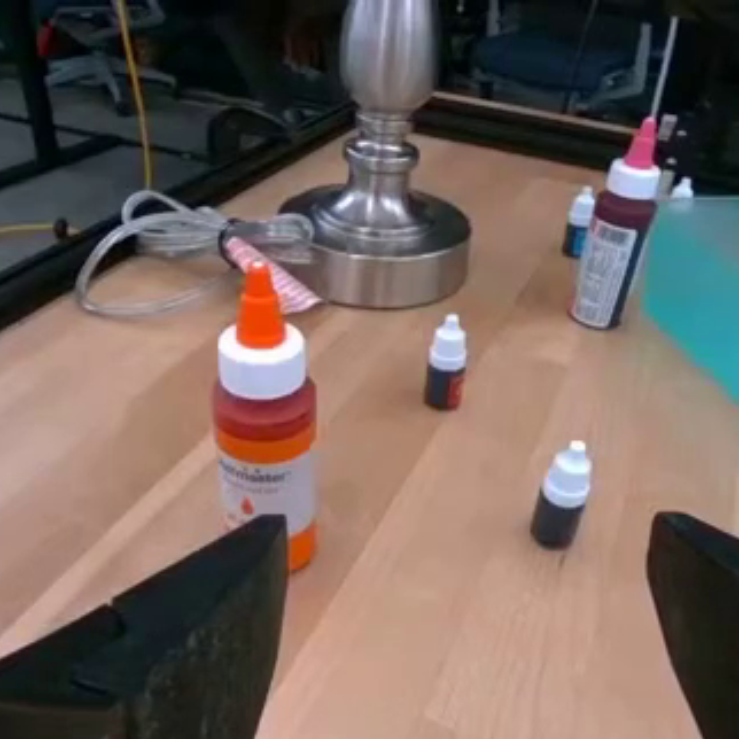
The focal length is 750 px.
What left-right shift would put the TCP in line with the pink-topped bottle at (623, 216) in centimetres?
right by 10.8
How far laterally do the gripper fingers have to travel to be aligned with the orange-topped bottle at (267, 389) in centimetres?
left by 5.5
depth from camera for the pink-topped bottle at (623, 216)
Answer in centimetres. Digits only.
41.2
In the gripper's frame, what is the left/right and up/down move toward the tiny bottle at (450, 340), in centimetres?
right by 0.9, then down by 3.0
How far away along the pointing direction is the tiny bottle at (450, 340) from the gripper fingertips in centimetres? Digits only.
25.3
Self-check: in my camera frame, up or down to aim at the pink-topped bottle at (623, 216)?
up
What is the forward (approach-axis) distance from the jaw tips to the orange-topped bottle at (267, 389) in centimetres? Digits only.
12.6
